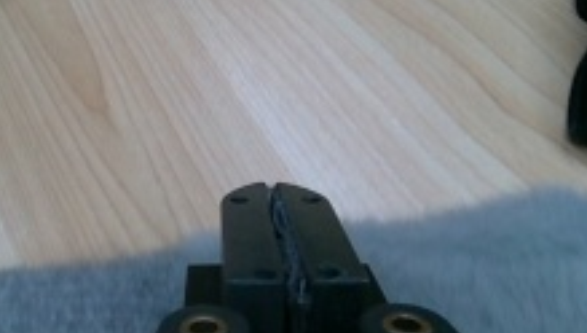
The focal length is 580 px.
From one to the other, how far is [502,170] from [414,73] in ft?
0.135

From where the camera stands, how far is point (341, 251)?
0.282 feet

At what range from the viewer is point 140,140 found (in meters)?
0.169

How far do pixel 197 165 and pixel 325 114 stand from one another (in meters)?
0.043

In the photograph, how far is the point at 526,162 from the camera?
18.0cm

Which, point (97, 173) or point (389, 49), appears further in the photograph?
point (389, 49)

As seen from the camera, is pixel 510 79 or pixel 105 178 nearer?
pixel 105 178

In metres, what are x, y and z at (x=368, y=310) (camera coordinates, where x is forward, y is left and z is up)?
(0.076, -0.009, -0.019)

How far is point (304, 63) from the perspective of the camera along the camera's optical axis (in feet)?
0.629

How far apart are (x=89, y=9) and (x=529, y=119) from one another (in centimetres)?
14.8

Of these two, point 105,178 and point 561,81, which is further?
point 561,81

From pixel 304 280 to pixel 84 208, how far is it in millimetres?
96

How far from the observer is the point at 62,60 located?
0.183 meters

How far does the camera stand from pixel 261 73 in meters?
0.187

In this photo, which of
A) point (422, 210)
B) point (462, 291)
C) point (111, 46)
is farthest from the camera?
point (111, 46)

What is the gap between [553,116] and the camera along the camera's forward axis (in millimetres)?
191

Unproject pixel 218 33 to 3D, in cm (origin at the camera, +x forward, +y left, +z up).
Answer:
(19.5, 2.6, 4.4)

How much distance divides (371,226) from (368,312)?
88mm

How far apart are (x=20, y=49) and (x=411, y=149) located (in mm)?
129

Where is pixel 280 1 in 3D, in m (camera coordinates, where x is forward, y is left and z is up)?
(0.206, 0.005, 0.057)

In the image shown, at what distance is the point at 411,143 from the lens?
0.588 feet

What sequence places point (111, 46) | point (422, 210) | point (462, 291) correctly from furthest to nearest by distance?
point (111, 46) → point (422, 210) → point (462, 291)

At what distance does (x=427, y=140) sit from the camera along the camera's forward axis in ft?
0.593
